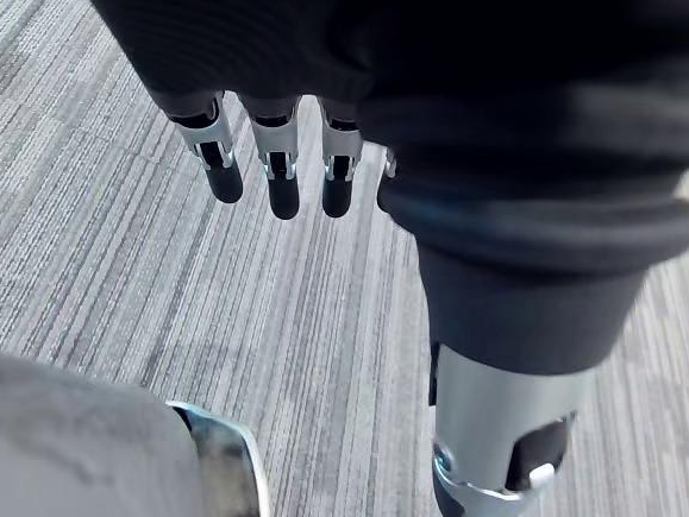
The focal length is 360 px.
depth of the spot at pixel 274,202
About 0.172 m.
Need depth of the spot at pixel 267,93 from the camera.
About 0.081 m.
What's the difference between how far the spot at pixel 650,466 is and how far the spot at pixel 518,474 is from the camera?
About 0.557 m.
Order the spot at pixel 293,36 and the spot at pixel 636,503 by distance to the camera: which is closest?
The spot at pixel 293,36.
How far from the camera would you say the spot at pixel 214,25 is?
About 0.064 m.
